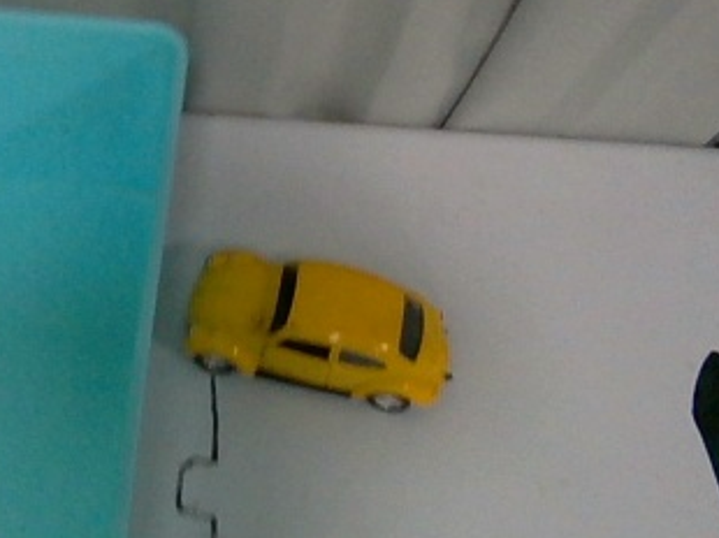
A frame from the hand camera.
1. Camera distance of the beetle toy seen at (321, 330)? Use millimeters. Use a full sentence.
From the lens, the beetle toy seen at (321, 330) is about 344 millimeters away.
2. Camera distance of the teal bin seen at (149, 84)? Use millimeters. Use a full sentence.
From the lens, the teal bin seen at (149, 84) is about 355 millimeters away.
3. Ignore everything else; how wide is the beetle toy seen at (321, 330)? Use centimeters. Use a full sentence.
A grasp on the beetle toy seen at (321, 330) requires a jaw opening of about 5.1 centimeters.
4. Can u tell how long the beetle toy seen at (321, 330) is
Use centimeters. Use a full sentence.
The physical length of the beetle toy seen at (321, 330) comes to roughly 10.4 centimeters.
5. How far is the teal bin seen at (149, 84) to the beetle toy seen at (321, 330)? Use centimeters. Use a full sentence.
As the crow flies, the teal bin seen at (149, 84) to the beetle toy seen at (321, 330) is 11.3 centimeters.
